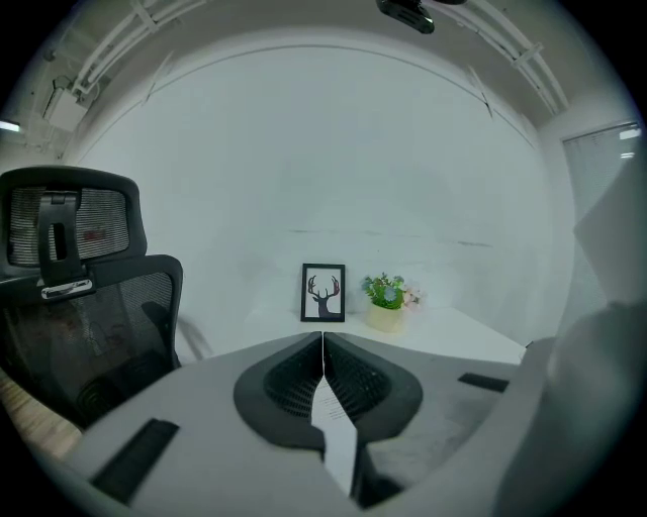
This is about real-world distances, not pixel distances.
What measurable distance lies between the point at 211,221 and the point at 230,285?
267 mm

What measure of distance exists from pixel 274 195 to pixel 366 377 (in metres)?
0.58

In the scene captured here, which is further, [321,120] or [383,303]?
[321,120]

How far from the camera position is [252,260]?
1.778 ft

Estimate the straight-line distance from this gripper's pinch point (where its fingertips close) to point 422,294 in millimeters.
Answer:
416

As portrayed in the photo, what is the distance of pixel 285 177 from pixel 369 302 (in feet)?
1.79

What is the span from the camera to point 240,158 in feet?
1.64

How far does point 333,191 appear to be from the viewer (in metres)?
0.53

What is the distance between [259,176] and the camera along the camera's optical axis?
0.51 metres

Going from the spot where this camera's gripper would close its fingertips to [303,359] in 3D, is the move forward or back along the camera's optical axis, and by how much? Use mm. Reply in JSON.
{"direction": "back", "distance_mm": 28}

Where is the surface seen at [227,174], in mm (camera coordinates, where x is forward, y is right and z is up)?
(507, -376, 339)

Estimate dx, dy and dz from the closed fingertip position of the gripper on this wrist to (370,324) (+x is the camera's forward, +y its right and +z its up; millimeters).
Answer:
(365, 152, -167)

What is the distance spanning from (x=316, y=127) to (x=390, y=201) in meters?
0.41

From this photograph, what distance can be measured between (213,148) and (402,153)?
2.621 feet

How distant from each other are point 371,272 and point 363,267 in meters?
0.04

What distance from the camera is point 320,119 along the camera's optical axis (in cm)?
49.1

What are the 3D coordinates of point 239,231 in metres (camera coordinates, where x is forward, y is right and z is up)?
(0.531, -0.315, 0.103)

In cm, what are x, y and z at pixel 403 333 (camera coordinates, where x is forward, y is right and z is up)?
(43.2, 26.3, -24.3)

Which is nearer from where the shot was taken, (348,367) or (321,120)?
(348,367)

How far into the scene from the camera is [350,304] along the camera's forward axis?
56.6 cm

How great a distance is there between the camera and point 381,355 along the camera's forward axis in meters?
0.07

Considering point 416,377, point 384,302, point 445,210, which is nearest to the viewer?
point 416,377

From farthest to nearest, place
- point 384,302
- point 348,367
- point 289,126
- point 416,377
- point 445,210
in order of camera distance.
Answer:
point 445,210 > point 289,126 > point 384,302 > point 348,367 > point 416,377

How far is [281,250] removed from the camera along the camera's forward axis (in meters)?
0.54

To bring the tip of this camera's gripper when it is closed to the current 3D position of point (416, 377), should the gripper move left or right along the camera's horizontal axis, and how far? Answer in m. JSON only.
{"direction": "right", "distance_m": 0.032}

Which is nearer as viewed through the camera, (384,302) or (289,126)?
(384,302)

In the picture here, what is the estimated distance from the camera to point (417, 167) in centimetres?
52.1
